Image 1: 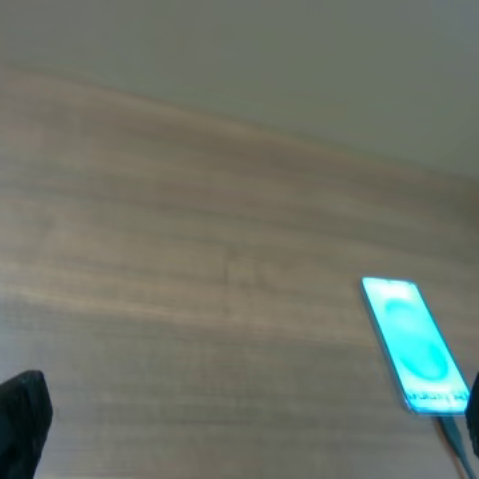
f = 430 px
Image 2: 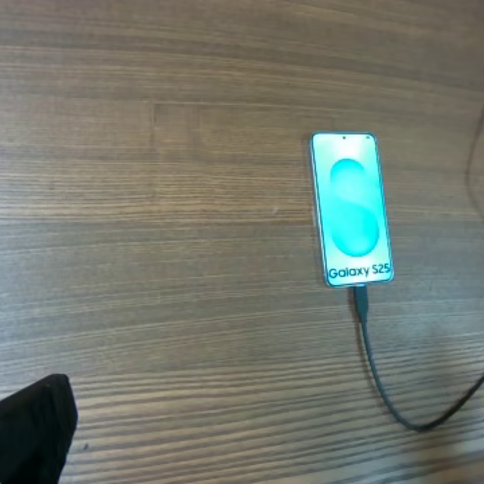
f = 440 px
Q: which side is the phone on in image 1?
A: right
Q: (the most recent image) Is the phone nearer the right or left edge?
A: right
